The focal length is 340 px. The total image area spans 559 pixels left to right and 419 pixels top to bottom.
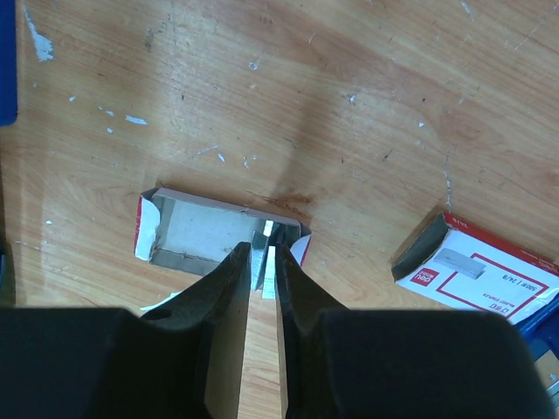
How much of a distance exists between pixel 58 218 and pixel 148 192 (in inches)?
2.33

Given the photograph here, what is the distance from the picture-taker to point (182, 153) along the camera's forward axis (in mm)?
147

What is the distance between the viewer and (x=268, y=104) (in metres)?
0.134

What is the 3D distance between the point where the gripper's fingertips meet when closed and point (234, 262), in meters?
0.032

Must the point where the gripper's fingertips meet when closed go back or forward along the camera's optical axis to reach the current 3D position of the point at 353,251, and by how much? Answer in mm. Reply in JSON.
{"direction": "forward", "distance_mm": 19}

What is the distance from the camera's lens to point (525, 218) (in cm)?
15.3

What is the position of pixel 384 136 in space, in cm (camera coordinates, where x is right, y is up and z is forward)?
(4.4, 2.9, 13.7)

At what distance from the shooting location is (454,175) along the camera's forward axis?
0.144 m

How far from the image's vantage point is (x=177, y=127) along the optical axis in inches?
5.55

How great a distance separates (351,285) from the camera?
7.09 inches

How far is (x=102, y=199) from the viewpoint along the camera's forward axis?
0.163m

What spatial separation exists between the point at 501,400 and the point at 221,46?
0.128m

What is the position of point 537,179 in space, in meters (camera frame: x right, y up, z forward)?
(0.110, 0.012, 0.142)

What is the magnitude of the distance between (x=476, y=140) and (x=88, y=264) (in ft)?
0.654

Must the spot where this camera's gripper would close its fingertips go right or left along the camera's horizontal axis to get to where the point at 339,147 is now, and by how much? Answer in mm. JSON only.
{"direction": "right", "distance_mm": 32}

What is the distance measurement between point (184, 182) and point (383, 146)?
88mm

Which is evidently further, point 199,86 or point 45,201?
point 45,201

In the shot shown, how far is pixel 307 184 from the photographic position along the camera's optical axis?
0.151m

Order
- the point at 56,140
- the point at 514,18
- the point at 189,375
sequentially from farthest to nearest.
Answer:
the point at 56,140
the point at 514,18
the point at 189,375

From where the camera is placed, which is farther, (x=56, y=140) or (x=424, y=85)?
(x=56, y=140)

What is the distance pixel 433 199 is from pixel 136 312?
0.578 feet

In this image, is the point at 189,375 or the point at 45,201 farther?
the point at 45,201

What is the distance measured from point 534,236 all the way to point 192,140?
16.2 cm

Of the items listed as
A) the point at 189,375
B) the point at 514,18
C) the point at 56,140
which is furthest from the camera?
the point at 56,140

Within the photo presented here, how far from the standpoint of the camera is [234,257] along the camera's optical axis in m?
0.125

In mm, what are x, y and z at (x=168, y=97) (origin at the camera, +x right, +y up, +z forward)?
(-43, 44, 135)

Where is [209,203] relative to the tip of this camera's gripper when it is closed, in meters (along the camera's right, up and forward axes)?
(-0.025, 0.021, 0.006)
